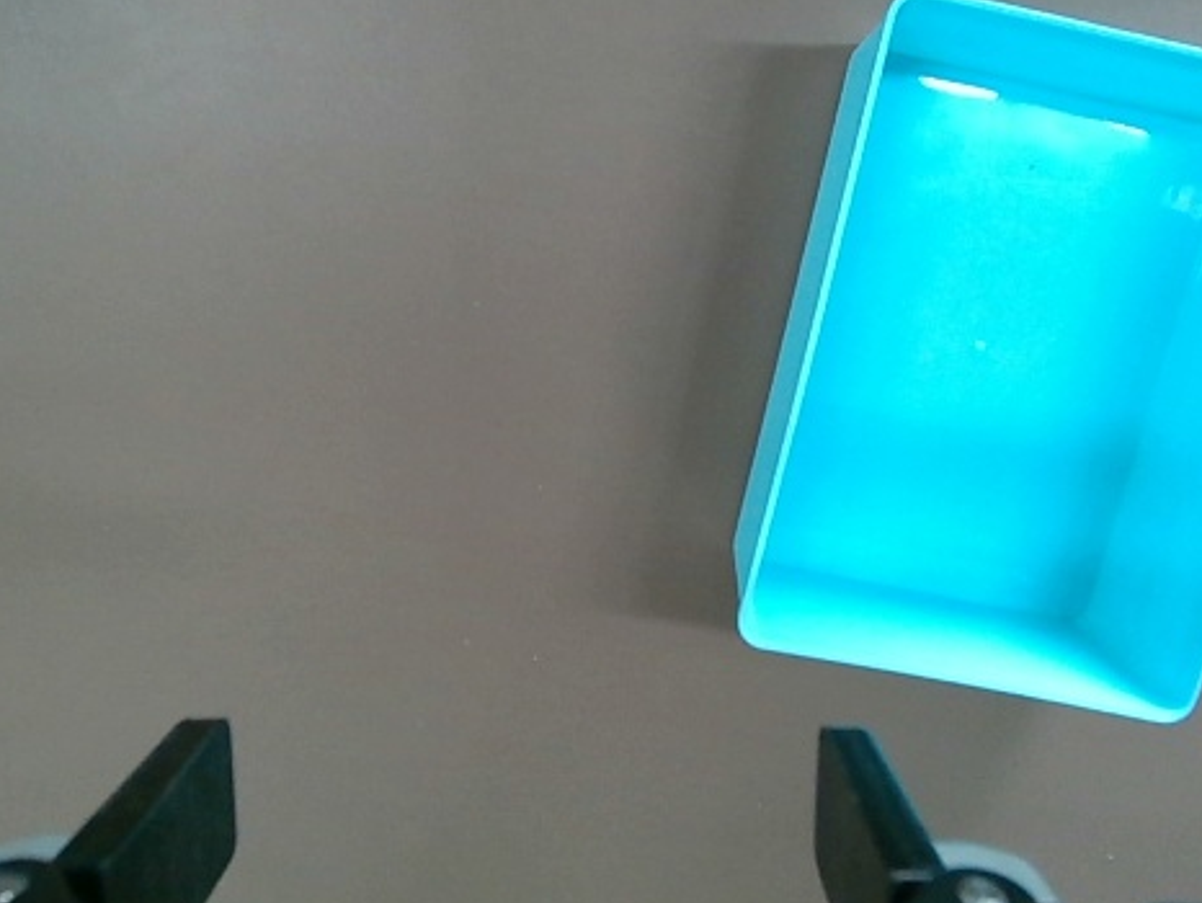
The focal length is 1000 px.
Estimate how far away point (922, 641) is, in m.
0.54
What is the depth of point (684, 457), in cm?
58.3
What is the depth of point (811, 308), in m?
0.49
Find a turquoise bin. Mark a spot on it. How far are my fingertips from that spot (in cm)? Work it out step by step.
Where the fingertips would meet: pixel (533, 749), depth ~ 16.4 cm
Turquoise bin: pixel (1084, 241), depth ~ 56.2 cm
Forward = object depth - fingertip depth = 56.2 - 16.4 = 39.8 cm
Right of the fingertips ~ 28.5 cm
Down from the fingertips ~ -14.2 cm
Distance = sqrt(forward**2 + right**2 + down**2) = sqrt(39.8**2 + 28.5**2 + (-14.2)**2) = 51.0 cm
